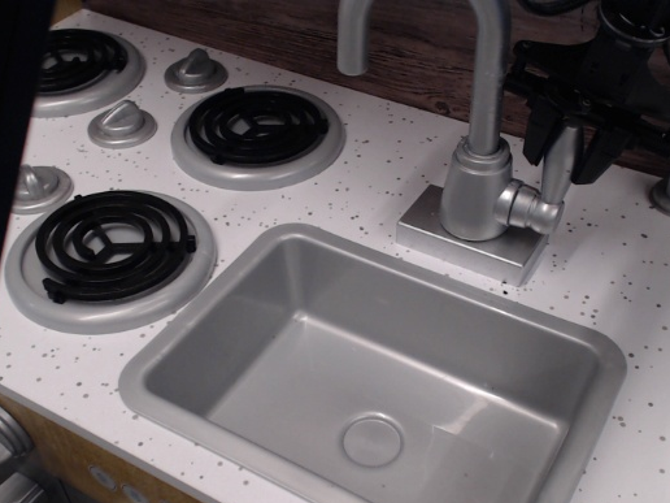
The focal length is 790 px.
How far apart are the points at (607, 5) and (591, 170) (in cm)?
10.2
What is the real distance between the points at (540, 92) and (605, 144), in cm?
4.6
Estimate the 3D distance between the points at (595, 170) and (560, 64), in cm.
6.7
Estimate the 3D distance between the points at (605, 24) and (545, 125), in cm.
7.5
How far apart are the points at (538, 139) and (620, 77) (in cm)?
6.4
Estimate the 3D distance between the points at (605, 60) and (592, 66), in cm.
0.8
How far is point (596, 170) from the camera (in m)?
0.457
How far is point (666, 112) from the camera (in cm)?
41.6
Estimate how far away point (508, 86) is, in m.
0.446
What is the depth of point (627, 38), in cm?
37.5
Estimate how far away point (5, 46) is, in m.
0.129
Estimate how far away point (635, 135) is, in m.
0.426
